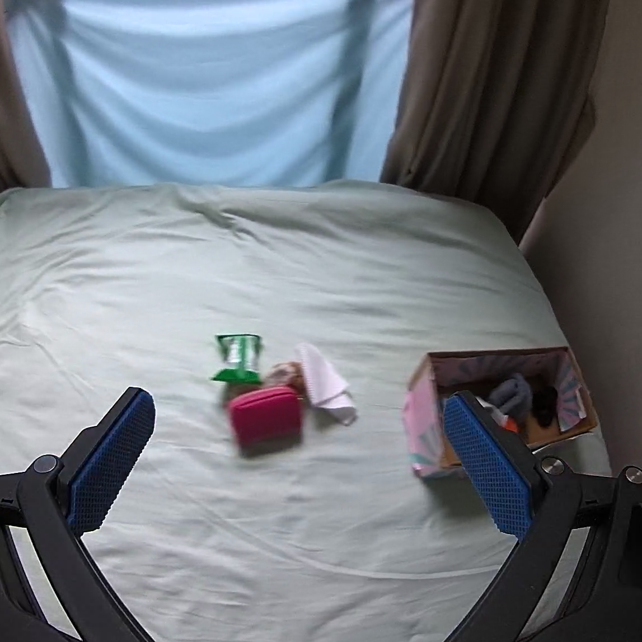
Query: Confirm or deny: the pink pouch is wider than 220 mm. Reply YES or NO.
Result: NO
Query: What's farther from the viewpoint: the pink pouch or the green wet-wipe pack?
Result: green wet-wipe pack
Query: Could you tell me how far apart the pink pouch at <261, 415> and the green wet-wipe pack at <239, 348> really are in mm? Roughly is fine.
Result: 140
